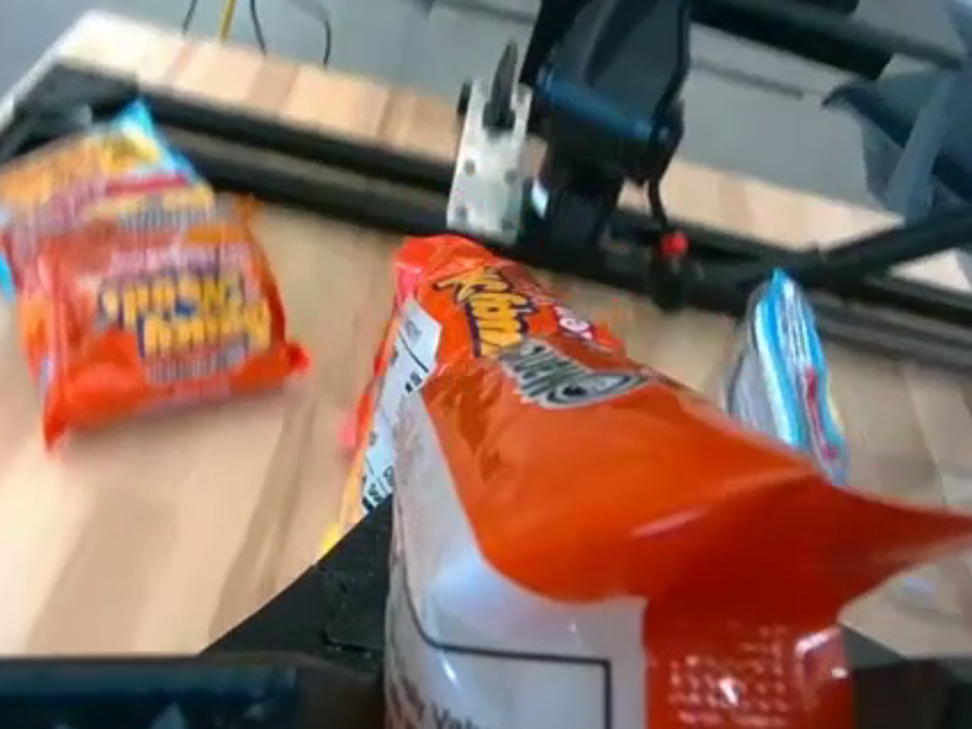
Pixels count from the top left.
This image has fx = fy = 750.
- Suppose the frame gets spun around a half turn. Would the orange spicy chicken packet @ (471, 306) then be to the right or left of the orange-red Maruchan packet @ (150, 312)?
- left
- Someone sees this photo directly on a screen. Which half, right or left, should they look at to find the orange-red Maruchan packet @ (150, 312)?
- left
